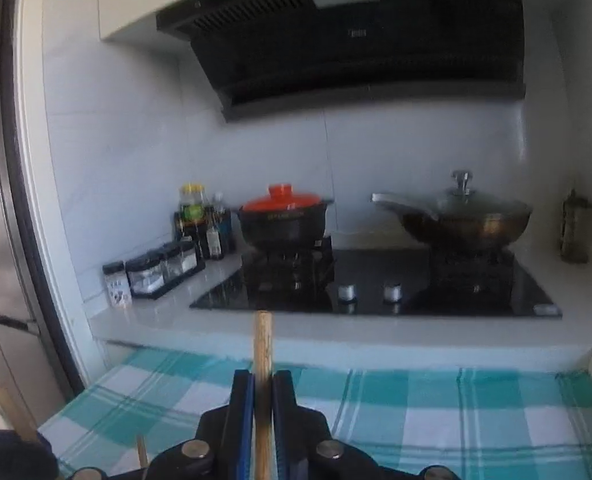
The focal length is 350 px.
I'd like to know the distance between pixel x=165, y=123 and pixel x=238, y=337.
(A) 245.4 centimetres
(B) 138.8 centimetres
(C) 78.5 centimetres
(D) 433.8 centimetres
C
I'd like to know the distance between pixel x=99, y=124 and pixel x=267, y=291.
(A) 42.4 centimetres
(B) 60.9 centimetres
B
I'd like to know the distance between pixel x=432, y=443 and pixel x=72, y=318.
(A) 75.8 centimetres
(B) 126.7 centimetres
A
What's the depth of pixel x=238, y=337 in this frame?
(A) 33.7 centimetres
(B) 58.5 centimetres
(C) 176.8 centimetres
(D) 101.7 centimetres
B
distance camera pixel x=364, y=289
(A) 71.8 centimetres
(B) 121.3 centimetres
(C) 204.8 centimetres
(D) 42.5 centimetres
A
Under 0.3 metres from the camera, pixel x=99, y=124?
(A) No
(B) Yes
A
